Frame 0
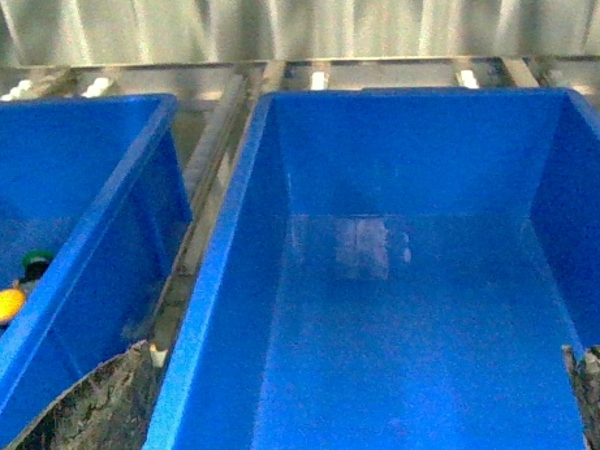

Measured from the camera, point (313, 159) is 68 centimetres away.
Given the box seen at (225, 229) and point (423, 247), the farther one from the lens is point (423, 247).
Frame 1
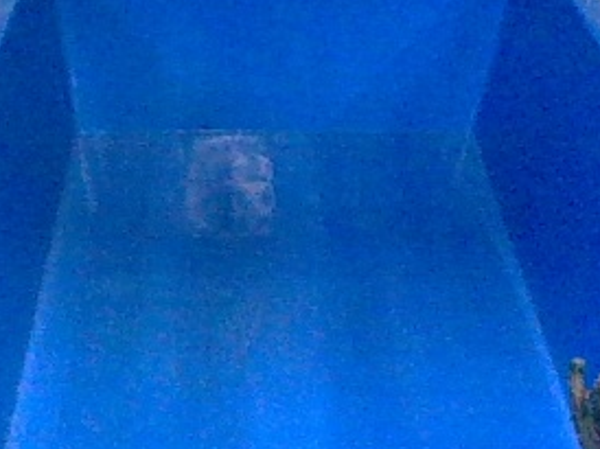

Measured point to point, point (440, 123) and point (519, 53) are 10 centimetres apart.
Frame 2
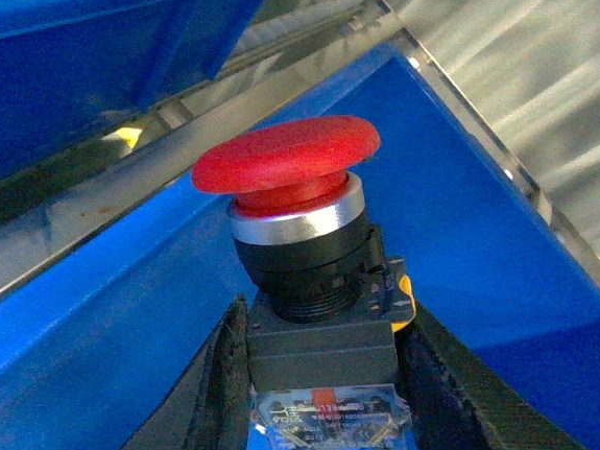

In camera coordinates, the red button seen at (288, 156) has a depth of 8 centimetres.
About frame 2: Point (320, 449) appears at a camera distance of 10 centimetres.
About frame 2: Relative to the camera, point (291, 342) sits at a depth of 9 centimetres.
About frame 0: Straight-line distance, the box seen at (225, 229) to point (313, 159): 28 centimetres.
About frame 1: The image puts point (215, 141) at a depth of 72 centimetres.
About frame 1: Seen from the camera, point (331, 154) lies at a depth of 71 centimetres.
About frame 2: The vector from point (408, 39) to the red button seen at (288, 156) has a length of 90 centimetres.
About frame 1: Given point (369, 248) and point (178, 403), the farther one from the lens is point (369, 248).
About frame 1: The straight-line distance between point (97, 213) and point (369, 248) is 20 centimetres.
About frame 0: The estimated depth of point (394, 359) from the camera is 52 centimetres.
